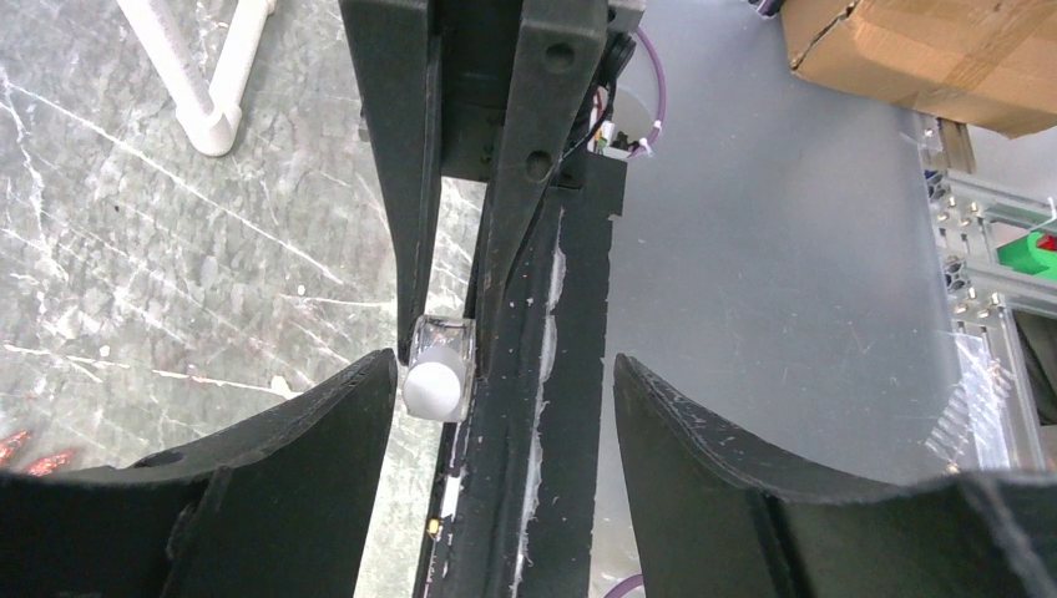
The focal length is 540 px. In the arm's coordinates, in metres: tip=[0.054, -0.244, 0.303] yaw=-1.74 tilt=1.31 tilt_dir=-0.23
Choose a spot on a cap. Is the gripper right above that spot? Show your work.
Cap: at (435, 386)
Going straight down, the gripper lands at: (440, 477)
Gap right in the picture ≈ -0.018 m
Gap up in the picture ≈ -0.003 m
Picture right, in the arm's axes = (cos(yaw), sin(yaw)) = (cos(-1.74), sin(-1.74)) = (-0.168, -0.986)
Picture up, in the arm's axes = (-sin(yaw), cos(yaw)) = (0.986, -0.168)
Move = gap right * picture right + gap up * picture up = -0.018 * (-0.168, -0.986) + (-0.003) * (0.986, -0.168) = (0.000, 0.018) m
Goal = tip + move = (0.054, -0.244) + (0.000, 0.018) = (0.054, -0.226) m
Distance to move = sqrt(0.000^2 + 0.018^2) = 0.018 m
Lined up (within 0.02 m)? 0.018 < 0.02, so yes
